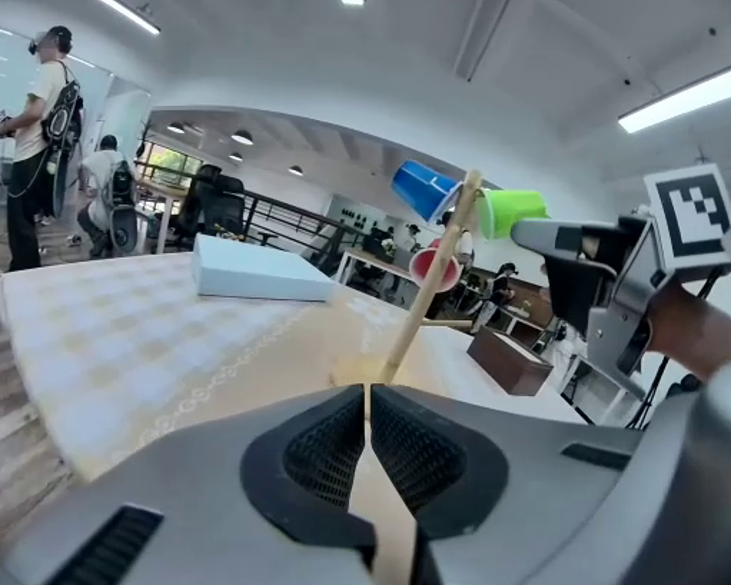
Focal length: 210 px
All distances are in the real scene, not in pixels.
distance from the spot at (369, 245) to the spot at (421, 466) is roughly 3.20 m
distance from the spot at (491, 265) to the spot at (252, 303) is roughly 5.41 m
distance from the spot at (362, 80) to the spot at (528, 396) is roughly 3.65 m
Comparing how far the spot at (528, 396) and the spot at (527, 166) are from the camera, the farther is the spot at (527, 166).
The spot at (362, 80) has a depth from the camera of 2.22 m.
